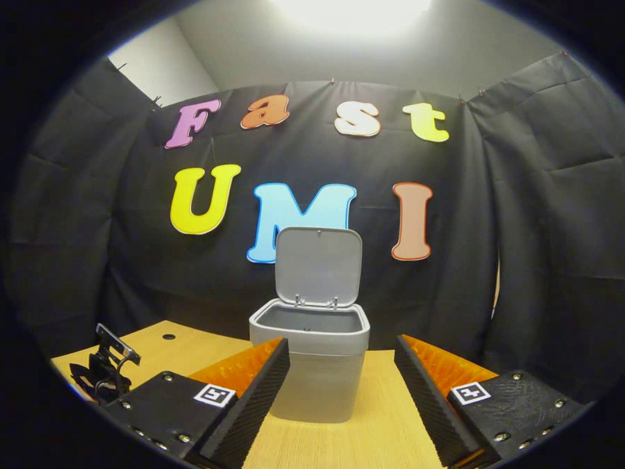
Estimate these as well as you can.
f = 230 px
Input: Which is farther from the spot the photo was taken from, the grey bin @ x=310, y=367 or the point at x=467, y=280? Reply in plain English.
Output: I think the point at x=467, y=280.
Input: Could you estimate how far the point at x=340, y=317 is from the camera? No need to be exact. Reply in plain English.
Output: Roughly 47 cm from the viewpoint.
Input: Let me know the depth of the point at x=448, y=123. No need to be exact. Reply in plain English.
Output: The camera is 71 cm from the point at x=448, y=123.
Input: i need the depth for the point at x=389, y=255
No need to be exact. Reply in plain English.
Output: Its depth is about 69 cm.
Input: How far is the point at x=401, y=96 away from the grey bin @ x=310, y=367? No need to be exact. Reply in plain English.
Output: Estimated: 114 cm.
